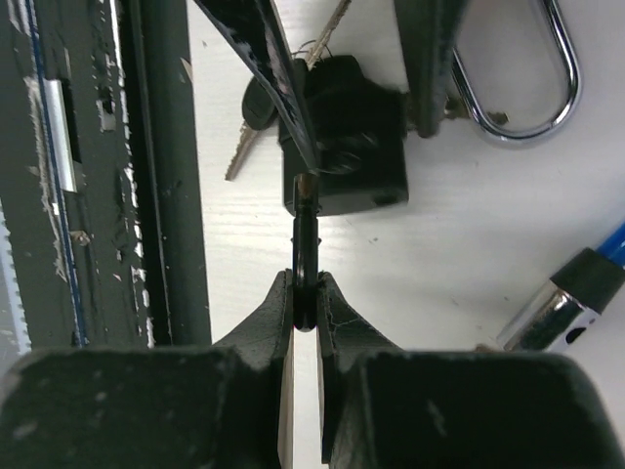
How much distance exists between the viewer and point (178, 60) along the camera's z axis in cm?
22.7

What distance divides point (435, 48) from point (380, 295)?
5.23 inches

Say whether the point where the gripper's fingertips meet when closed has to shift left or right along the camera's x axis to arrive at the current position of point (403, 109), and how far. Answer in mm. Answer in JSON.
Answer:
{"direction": "right", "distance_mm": 41}

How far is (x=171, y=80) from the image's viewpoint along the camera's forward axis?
0.232 m

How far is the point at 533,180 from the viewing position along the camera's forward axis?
6.95 inches

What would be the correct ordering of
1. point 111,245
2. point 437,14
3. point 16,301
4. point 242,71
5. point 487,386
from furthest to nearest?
point 16,301 > point 111,245 > point 242,71 > point 437,14 > point 487,386

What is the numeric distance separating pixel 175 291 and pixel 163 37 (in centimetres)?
16.4

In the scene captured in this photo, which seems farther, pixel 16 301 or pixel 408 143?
pixel 16 301

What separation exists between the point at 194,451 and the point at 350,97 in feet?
0.502

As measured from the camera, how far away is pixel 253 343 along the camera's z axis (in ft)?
0.263

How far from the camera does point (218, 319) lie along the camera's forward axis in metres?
0.245

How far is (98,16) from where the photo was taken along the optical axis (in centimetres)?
21.8

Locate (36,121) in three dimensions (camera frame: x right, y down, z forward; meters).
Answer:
(-0.178, -0.074, 0.244)

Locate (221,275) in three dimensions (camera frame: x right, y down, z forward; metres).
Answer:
(-0.057, 0.024, 0.237)

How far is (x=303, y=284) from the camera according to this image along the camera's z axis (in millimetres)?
123

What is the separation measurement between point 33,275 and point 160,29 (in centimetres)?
19.6

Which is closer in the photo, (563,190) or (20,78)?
(563,190)

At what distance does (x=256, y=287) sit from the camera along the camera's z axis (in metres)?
0.232

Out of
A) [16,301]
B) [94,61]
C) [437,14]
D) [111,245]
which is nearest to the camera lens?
[437,14]

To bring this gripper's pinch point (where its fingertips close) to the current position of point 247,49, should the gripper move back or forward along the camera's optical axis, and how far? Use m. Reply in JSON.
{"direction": "back", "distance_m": 0.046}

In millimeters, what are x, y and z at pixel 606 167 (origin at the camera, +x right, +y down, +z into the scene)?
(131, -30, 167)

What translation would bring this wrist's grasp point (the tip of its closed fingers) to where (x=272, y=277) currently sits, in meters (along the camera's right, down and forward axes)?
(-0.022, 0.008, 0.078)

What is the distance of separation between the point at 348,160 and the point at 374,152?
1.1cm

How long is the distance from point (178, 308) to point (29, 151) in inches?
5.64

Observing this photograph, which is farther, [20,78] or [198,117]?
[20,78]

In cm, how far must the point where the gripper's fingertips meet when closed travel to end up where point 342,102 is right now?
7.5

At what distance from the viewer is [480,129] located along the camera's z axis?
0.178 metres
